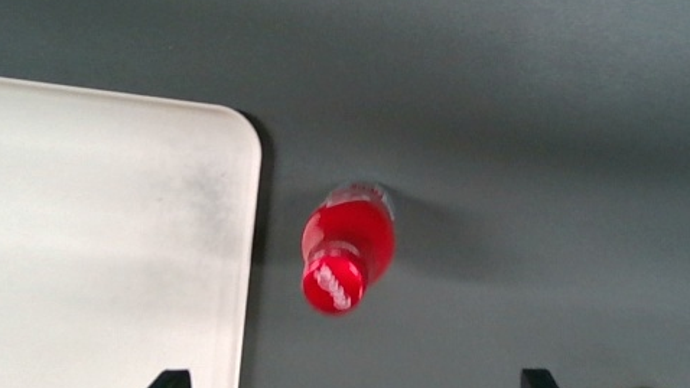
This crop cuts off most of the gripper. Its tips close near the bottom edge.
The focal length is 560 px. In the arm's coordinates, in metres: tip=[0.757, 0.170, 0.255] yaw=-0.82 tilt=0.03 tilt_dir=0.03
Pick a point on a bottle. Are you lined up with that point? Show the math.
Bottle: at (347, 240)
Where the gripper would land: (358, 295)
Offset right in the picture ~ -0.006 m
Offset up in the picture ~ 0.017 m
Picture right, in the arm's axes = (cos(yaw), sin(yaw)) = (cos(-0.82), sin(-0.82)) = (0.682, -0.731)
Picture up, in the arm's axes = (-sin(yaw), cos(yaw)) = (0.731, 0.682)
Move = offset right * picture right + offset up * picture up = -0.006 * (0.682, -0.731) + 0.017 * (0.731, 0.682) = (0.008, 0.016) m
Goal = tip + move = (0.757, 0.170) + (0.008, 0.016) = (0.765, 0.186) m
Distance to move = sqrt(0.008**2 + 0.016**2) = 0.018 m
Lined up (within 0.02 m)? 0.018 < 0.02, so yes
